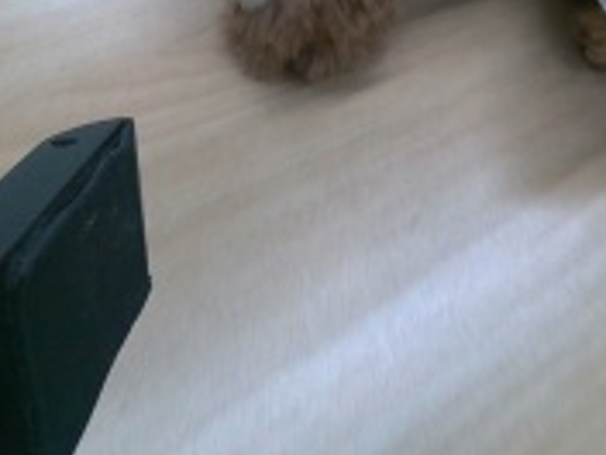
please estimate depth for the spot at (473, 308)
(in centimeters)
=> 18.8 centimeters
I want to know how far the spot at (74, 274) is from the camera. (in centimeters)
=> 8.4 centimeters
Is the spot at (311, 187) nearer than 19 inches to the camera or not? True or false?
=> true
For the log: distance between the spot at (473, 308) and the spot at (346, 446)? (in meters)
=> 0.047 meters
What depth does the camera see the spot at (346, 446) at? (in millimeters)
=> 170 millimeters
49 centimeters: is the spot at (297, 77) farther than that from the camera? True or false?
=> false
